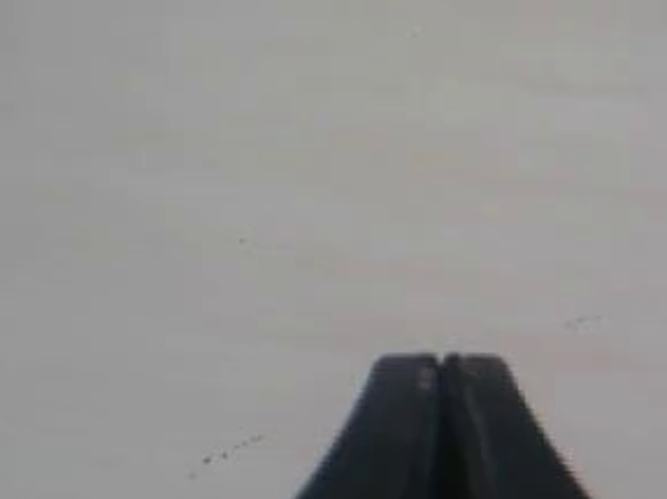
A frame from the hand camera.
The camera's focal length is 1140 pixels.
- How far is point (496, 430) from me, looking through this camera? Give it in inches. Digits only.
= 3.9
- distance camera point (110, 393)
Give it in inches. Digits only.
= 14.0
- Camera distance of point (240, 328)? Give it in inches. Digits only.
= 14.8
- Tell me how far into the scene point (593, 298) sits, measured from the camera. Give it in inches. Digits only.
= 15.0
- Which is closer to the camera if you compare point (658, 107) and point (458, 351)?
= point (458, 351)
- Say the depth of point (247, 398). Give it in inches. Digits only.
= 13.9
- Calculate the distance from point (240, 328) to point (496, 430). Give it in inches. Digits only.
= 11.0
